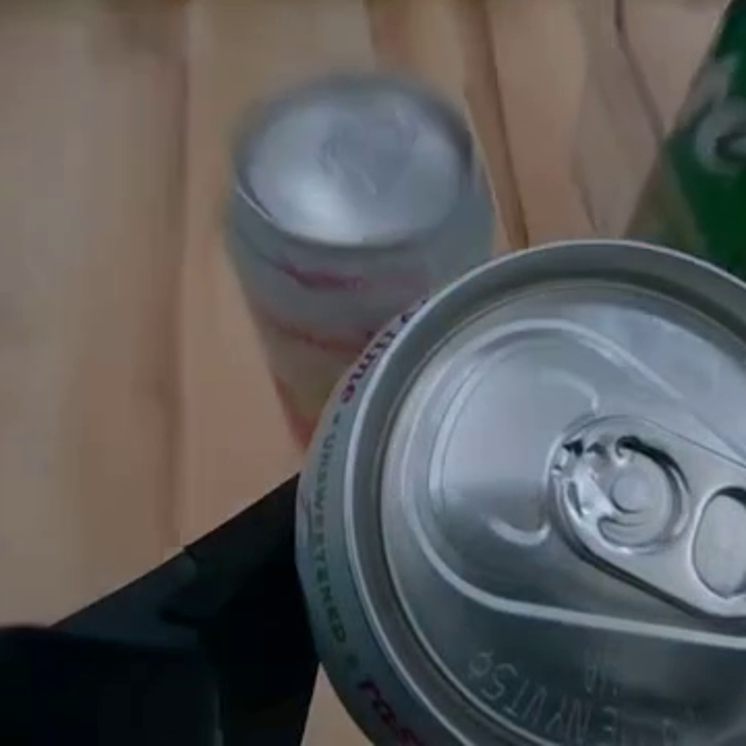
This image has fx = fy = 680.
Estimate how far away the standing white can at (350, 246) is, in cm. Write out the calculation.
Physical size ~ 5.8 cm
Endpoints: (244, 284), (490, 197)
Apparent size = sqrt((490 - 244)**2 + (284 - 197)**2) = 261 px
Distance = focal length * physical size / apparent size = 680 * 5.8 / 261 = 15.1 cm
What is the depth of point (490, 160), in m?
0.315
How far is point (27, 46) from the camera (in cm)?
32.3
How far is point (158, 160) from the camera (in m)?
0.297
